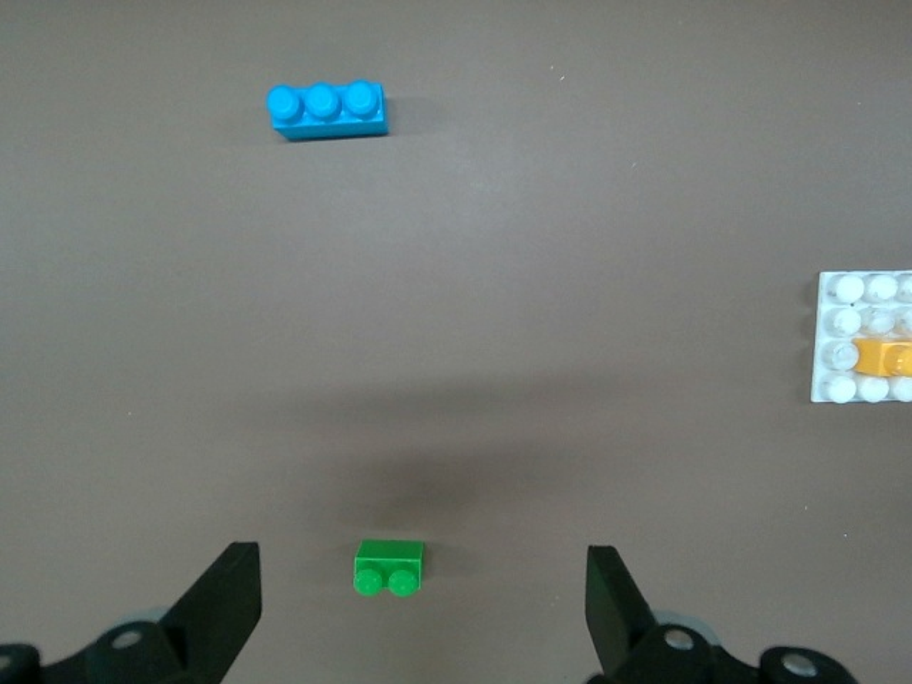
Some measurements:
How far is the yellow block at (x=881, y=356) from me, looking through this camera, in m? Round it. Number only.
0.49
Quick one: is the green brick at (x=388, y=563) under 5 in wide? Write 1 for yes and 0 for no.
1
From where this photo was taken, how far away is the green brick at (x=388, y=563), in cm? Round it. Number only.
52
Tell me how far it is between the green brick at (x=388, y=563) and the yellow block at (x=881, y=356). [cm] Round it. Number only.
49
